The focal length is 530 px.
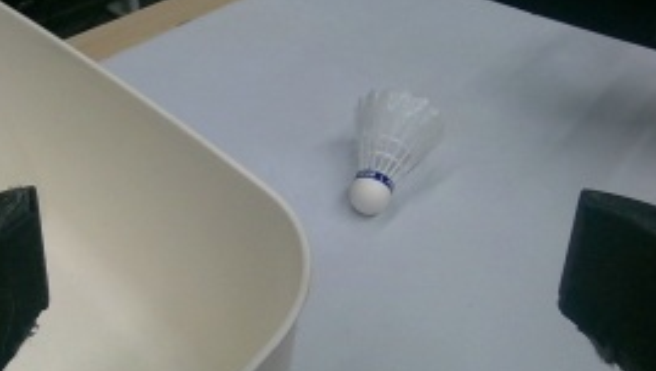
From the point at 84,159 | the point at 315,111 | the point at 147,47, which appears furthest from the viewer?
the point at 147,47

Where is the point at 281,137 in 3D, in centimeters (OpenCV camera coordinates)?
(-3.7, -3.7, 41.5)

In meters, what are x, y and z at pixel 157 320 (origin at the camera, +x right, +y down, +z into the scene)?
(-0.089, 0.071, 0.268)

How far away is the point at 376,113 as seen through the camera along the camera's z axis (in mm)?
366

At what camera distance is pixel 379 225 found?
35.7cm

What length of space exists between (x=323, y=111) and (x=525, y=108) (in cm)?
17.3

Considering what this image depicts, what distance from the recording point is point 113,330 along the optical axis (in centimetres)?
27.0

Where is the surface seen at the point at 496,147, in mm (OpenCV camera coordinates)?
(129, -30, 431)

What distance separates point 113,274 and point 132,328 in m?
0.033

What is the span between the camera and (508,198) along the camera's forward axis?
0.391m

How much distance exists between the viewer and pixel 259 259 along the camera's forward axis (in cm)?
16.9

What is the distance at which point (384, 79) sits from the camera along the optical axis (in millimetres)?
491

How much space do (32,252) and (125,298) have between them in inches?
8.61

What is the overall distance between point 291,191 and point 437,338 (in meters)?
0.137

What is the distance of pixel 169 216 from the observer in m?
0.204

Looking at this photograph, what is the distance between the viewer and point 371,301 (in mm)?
312

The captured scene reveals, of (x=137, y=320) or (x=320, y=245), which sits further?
(x=320, y=245)

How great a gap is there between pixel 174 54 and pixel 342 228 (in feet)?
0.852

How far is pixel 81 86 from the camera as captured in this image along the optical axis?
0.204 metres

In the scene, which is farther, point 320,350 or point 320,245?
point 320,245

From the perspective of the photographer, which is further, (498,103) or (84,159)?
(498,103)

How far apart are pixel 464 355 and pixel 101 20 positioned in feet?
6.503

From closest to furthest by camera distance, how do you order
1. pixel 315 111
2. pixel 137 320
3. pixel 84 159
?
pixel 84 159, pixel 137 320, pixel 315 111
